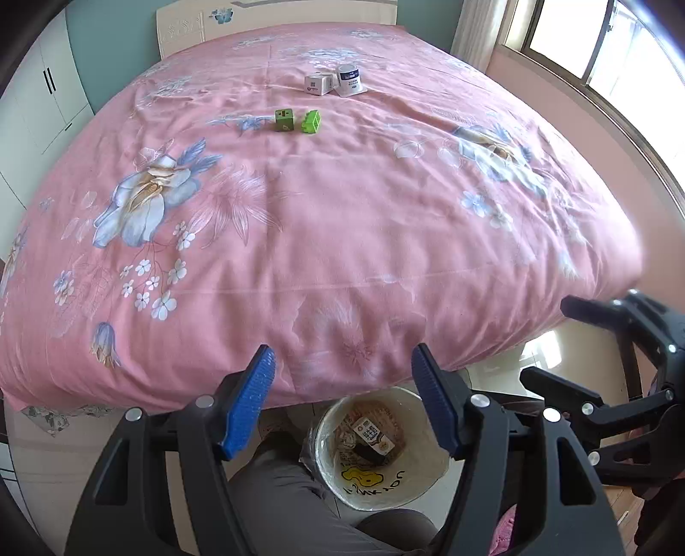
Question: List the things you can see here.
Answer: A bed with a floral cover, two small green blocks, two small white items, a headboard, a wardrobe, a curtain, a window, a bin, a person's legs and black grippers.

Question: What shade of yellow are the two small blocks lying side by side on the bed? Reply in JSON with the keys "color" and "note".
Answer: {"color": "green", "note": "The two small blocks on the bed are green, not yellow."}

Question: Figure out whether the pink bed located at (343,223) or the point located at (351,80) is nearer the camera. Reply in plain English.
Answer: The pink bed, by the look of it.

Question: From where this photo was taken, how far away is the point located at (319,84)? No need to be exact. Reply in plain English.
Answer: The point located at (319,84) sits about 431 millimetres away.

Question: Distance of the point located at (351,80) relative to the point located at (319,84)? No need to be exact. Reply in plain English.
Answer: They're about 68 millimetres apart.

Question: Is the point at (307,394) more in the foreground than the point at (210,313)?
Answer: Nope

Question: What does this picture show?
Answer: A bedroom seen from the foot of a bed with a pink floral cover, with a few small items on it, black gripper parts in front and a trash bin on the floor.

